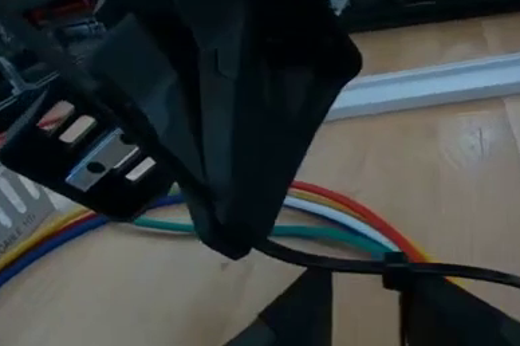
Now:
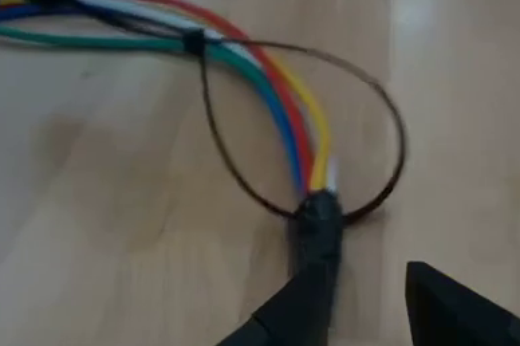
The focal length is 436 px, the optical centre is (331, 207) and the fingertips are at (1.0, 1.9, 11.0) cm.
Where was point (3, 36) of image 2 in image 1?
[148, 228]
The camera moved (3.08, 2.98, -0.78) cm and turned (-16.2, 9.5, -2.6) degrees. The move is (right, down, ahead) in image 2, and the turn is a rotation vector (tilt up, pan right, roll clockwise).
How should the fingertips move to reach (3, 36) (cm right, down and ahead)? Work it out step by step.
Same point in image 1: (148, 228)
Lens distortion: small
With the camera's turn undone = (148, 228) rotated by (16.2, -9.5, 2.6) degrees = (50, 87)
Shift in y = 87 − 36 = 51 px
Pixels from centre = 87 − 207 = -120 px
Depth = (focal length × move down − pixels from centre × move ahead) / shift = (436 × 2.98 − (-120) × (-0.78)) / 51 = (1299.28 − 93.6) / 51 = 1205.68 / 51 = 23.6 cm
Right of the camera ≈ -18.0 cm
Down from the camera ≈ -9.4 cm
From the fingertips = (right, down, depth) − fingertips = (-18.0, -9.4, 23.6) − (1.0, 1.9, 11.0) = (-19.0, -11.3, 12.6) cm
If I closed now, would that point be between the fingertips? no
